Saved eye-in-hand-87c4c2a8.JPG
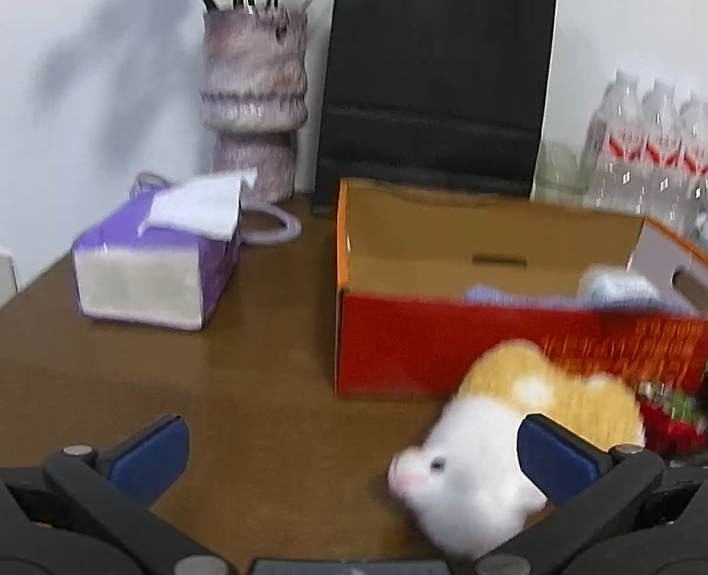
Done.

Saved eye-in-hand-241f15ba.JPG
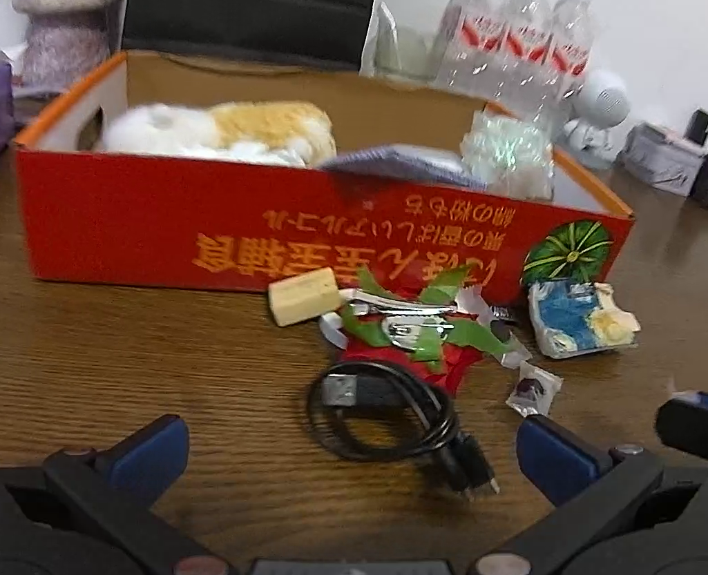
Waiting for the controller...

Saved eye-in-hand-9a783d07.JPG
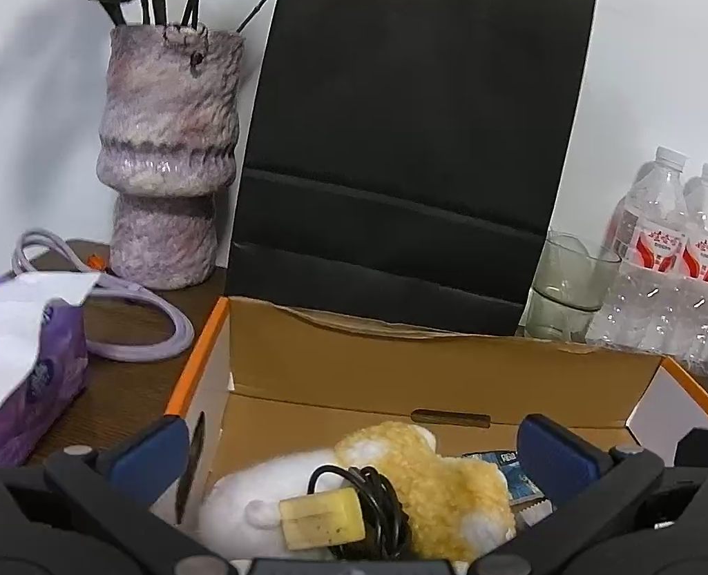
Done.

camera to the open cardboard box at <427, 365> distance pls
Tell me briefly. Maybe 33.0 centimetres.
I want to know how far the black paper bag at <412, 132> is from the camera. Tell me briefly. About 39.2 centimetres from the camera.
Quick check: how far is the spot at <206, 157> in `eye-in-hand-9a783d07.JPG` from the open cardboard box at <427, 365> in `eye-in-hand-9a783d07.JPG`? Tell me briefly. Somewhere around 25.9 centimetres.
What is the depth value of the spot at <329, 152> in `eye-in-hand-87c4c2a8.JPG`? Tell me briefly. Looks like 58.3 centimetres.
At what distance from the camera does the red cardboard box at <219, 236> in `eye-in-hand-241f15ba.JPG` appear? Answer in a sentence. I'd say 23.1 centimetres.
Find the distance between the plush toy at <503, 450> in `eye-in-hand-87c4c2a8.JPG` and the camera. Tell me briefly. Looks like 20.5 centimetres.
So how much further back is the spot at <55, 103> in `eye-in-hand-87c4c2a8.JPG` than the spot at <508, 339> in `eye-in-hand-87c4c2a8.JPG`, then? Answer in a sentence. The spot at <55, 103> in `eye-in-hand-87c4c2a8.JPG` is 39.5 centimetres farther back.
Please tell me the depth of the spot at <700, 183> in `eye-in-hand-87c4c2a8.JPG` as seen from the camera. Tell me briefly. Somewhere near 61.4 centimetres.
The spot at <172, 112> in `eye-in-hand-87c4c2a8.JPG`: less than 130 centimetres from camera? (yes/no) Yes.
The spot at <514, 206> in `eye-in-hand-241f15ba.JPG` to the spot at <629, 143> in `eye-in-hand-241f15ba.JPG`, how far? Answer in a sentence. That's roughly 59.7 centimetres.
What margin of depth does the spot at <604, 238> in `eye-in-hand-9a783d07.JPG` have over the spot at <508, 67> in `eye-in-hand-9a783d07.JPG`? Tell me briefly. Roughly 14.8 centimetres.
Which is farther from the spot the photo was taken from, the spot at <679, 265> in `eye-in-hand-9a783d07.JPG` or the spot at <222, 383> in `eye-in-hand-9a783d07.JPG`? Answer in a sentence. It would be the spot at <679, 265> in `eye-in-hand-9a783d07.JPG`.
